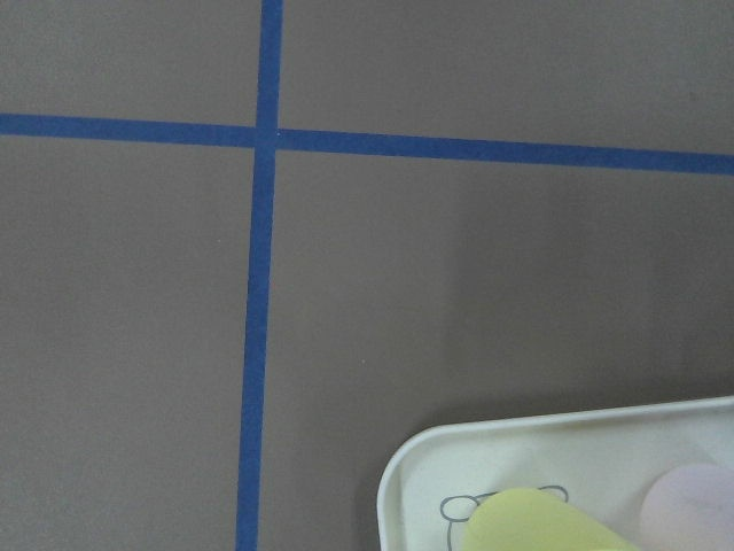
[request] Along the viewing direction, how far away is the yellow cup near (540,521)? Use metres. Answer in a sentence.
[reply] From the lens, the yellow cup near (540,521) is about 0.212 m away.
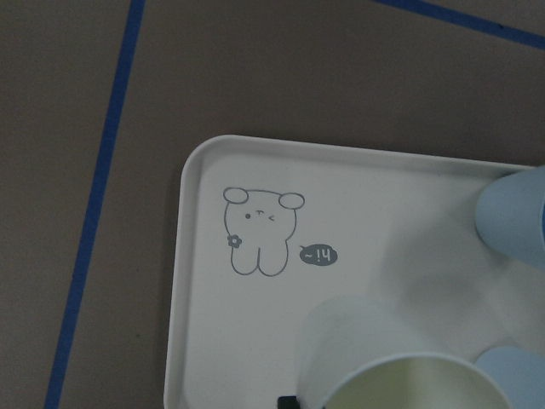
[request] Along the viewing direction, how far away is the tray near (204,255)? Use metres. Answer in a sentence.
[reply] From the lens, the tray near (204,255) is about 0.297 m away.
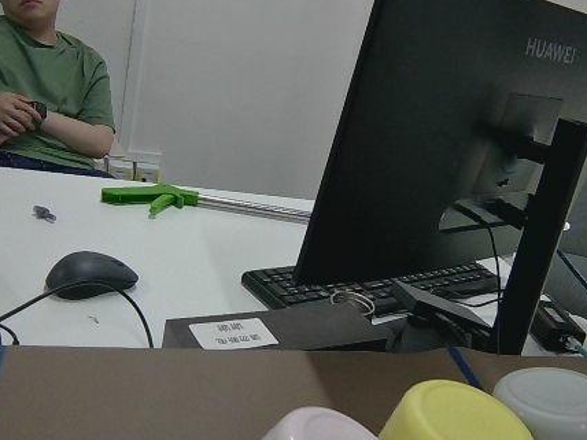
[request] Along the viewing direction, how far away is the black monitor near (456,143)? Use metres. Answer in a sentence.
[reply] From the lens, the black monitor near (456,143) is about 0.648 m away.
